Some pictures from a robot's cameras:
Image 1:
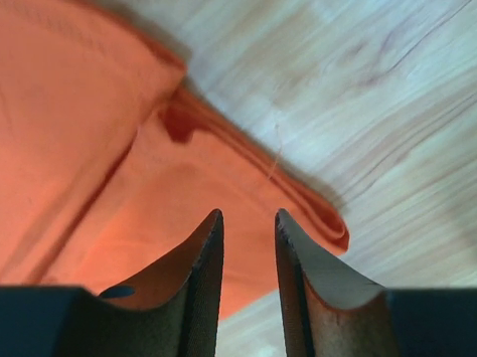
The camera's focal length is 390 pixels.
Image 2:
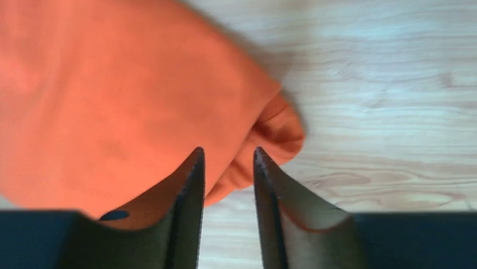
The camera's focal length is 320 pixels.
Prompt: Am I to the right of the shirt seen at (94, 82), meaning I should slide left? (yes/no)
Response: yes

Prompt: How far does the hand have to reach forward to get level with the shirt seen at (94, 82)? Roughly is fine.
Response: 6 cm

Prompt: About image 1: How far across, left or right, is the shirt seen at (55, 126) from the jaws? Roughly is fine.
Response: left 9 cm

